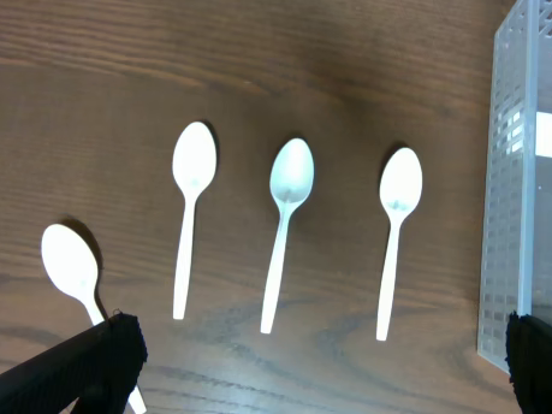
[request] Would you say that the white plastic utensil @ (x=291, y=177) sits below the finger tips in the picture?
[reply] No.
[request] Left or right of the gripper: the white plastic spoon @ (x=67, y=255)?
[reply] From what I can see, left.
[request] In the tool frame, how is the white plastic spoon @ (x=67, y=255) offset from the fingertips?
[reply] Move 208 mm left, 111 mm down and 195 mm forward.
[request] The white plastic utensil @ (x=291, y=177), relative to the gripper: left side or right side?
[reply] Left, as far as I can tell.
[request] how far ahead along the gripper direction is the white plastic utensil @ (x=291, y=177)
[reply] Around 244 mm to go.
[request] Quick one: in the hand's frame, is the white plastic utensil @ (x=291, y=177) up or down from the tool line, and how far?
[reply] Go 62 mm down.
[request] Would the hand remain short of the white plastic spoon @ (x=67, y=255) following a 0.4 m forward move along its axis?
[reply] no
